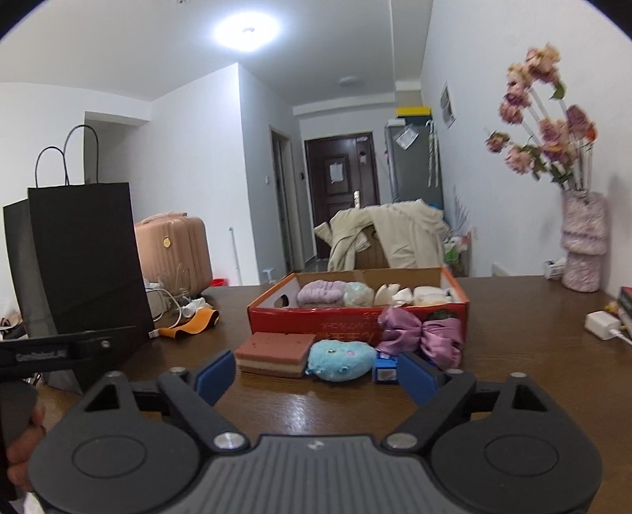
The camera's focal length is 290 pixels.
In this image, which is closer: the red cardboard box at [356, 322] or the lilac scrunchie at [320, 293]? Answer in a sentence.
The red cardboard box is closer to the camera.

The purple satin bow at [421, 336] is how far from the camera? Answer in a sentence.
It's about 0.325m away.

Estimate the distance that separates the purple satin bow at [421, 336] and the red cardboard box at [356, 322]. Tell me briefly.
0.101m

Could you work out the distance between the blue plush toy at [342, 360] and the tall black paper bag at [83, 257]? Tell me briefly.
Approximately 0.428m.

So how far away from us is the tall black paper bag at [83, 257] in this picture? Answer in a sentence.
It's 0.361m away.

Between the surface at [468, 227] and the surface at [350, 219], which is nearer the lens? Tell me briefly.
The surface at [350, 219], by the look of it.

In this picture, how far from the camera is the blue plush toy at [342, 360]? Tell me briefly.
Around 0.334m.

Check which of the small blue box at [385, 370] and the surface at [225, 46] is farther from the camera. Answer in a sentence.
That would be the surface at [225, 46].

